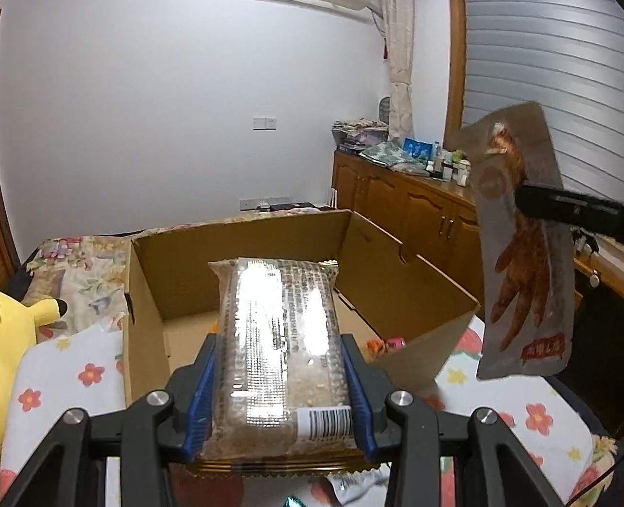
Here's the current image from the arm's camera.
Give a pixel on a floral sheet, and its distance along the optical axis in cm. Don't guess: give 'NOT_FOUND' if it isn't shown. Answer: (58, 379), 22 cm
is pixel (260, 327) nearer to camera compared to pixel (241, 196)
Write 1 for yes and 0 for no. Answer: 1
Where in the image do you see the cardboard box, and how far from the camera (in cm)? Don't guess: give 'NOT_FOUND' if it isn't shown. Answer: (385, 244), 36 cm
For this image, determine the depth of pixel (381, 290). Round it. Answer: Approx. 37 cm
